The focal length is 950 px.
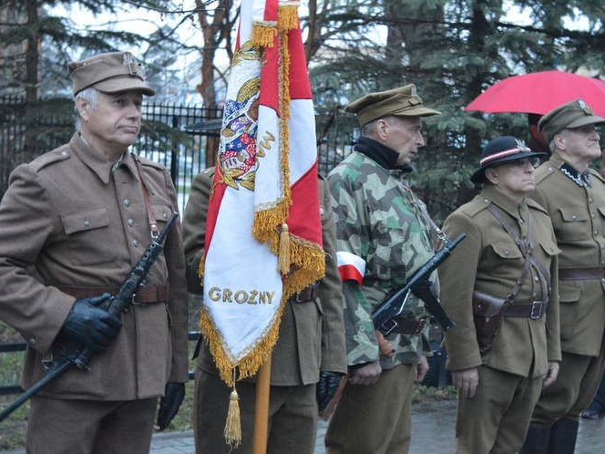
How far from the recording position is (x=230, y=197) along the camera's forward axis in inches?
164

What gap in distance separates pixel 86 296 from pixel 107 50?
7.64 metres

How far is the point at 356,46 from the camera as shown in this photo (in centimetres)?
1215

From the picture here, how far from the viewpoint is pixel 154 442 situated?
6.85 metres

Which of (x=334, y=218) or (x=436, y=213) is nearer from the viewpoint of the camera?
(x=334, y=218)

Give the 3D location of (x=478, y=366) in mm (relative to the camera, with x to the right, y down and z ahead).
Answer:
(997, 786, 5404)

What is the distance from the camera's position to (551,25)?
32.9ft

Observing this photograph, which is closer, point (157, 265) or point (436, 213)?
point (157, 265)

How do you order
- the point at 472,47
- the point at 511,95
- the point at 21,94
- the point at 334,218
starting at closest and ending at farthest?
the point at 334,218 → the point at 511,95 → the point at 472,47 → the point at 21,94

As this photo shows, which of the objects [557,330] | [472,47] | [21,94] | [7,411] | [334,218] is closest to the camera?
[7,411]

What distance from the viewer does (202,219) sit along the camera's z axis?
4446 millimetres

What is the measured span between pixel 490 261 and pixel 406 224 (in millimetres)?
851

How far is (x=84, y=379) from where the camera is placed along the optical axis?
12.1ft

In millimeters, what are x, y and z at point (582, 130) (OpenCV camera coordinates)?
(1838, -631, 6281)

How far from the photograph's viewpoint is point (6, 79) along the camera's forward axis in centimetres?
944

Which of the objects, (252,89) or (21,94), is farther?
(21,94)

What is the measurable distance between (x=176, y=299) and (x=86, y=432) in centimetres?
75

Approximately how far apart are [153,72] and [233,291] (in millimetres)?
8532

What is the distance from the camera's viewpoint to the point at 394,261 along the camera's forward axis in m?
4.80

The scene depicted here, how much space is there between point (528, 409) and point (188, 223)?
2443 mm

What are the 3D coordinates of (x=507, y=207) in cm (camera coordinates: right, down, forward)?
(119, -11, 559)

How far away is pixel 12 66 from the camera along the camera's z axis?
11.6 m

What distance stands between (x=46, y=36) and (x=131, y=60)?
773 centimetres
